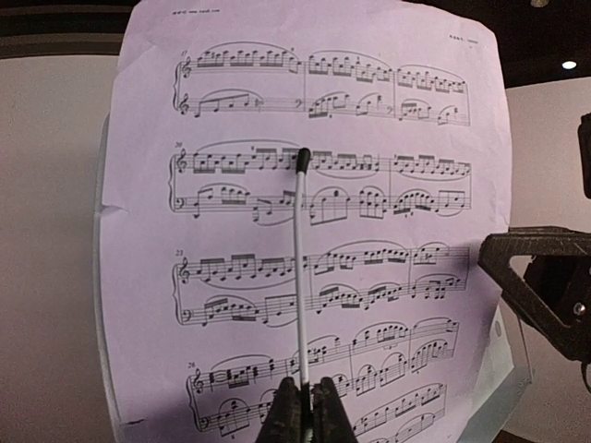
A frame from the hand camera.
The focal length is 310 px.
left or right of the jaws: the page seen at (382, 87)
right
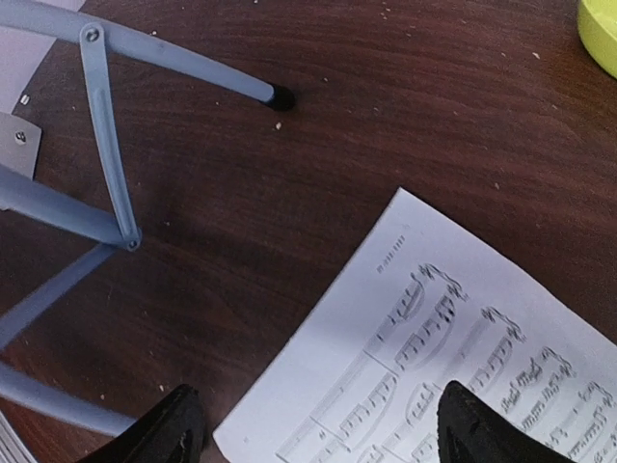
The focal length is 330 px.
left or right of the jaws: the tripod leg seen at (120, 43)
left
